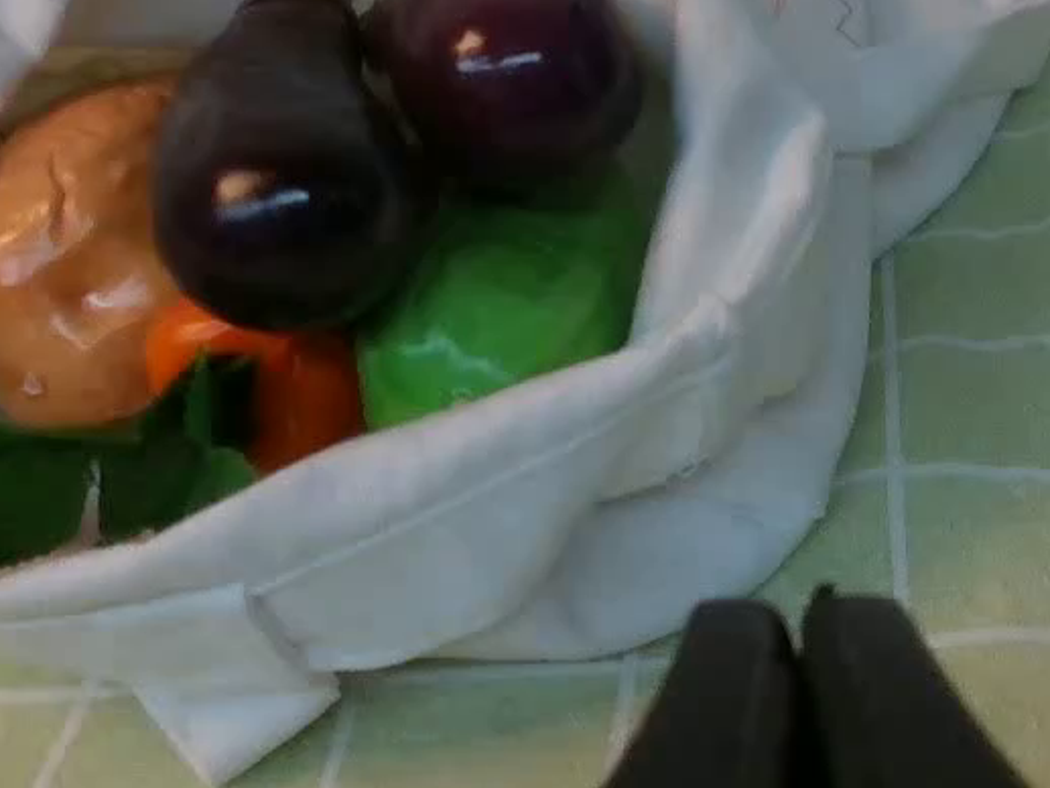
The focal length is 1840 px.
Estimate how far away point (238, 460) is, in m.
0.315
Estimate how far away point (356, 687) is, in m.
0.327
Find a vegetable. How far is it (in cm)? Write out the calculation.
Location: (297, 191)
Edge pixels: (155, 221), (388, 115)
Apparent span = sqrt((388 - 155)^2 + (221 - 115)^2) = 256 px
Actual span ≈ 4.2 cm
Depth = focal length * actual span / apparent span = 1840 * 4.2 / 256 = 30.2 cm
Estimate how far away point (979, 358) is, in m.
0.389
